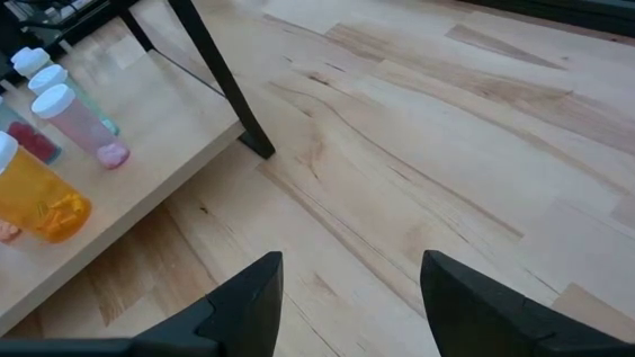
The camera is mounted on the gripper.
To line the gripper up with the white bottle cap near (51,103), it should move 18.3 cm left and 3.4 cm up.
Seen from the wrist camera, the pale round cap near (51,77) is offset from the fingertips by 19.9 cm left.
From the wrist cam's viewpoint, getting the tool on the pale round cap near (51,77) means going up.
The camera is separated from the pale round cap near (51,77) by 25.9 cm.
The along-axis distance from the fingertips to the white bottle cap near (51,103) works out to 14.7 cm.
